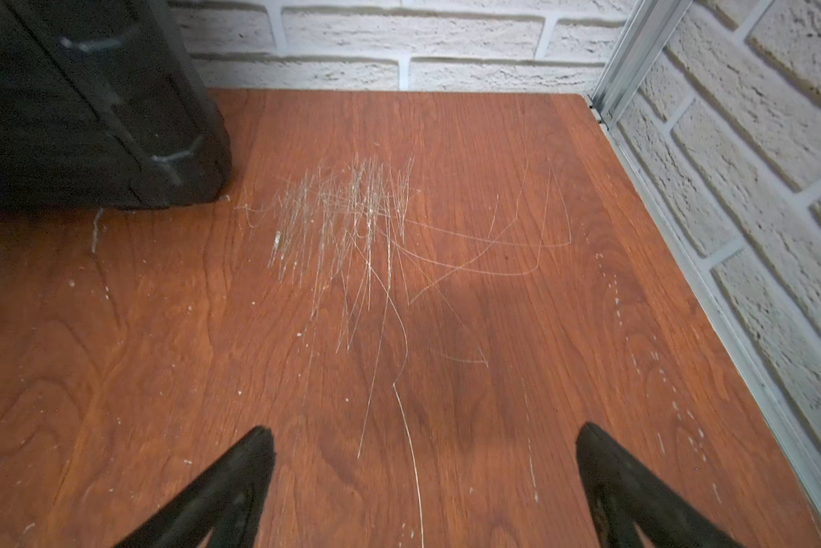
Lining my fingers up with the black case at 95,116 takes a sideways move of 189 mm to the left.
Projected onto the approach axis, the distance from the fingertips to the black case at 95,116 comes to 128 mm.
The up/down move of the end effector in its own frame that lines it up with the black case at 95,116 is 81 mm up.
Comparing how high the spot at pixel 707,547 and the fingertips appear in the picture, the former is lower.
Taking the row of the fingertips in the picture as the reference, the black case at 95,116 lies above it.
